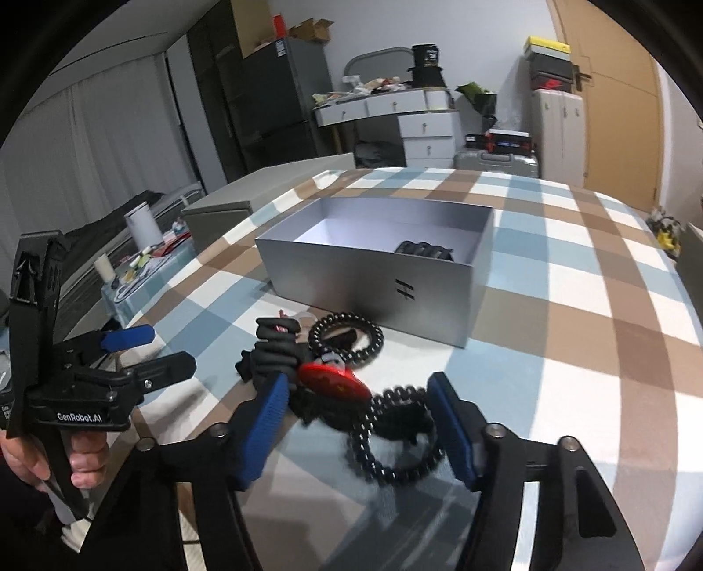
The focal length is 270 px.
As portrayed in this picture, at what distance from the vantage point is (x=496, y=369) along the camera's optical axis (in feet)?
0.494

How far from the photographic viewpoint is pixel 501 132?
102.3cm

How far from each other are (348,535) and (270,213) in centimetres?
50.1

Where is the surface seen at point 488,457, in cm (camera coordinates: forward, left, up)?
(6.3, -3.8, -4.4)

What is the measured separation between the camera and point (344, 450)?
132 mm

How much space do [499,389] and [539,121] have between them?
5.551 feet

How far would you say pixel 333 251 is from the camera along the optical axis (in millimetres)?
177

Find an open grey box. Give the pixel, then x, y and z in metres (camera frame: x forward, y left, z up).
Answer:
(374, 281), at (0.175, -0.010, 0.015)

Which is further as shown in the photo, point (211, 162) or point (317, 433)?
point (211, 162)

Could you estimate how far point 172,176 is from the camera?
91.41 inches

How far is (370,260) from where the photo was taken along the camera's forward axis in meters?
0.165

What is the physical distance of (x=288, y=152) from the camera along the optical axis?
189.0 cm

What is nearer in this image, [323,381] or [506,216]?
[323,381]

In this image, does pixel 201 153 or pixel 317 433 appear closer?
pixel 317 433

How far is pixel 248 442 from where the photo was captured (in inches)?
2.74

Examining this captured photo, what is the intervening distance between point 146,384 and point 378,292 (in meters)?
0.158

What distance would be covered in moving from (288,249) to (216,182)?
3.100 m

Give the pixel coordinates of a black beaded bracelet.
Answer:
(391, 444)

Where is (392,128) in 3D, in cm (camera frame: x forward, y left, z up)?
(180.0, -26.3, 138.7)
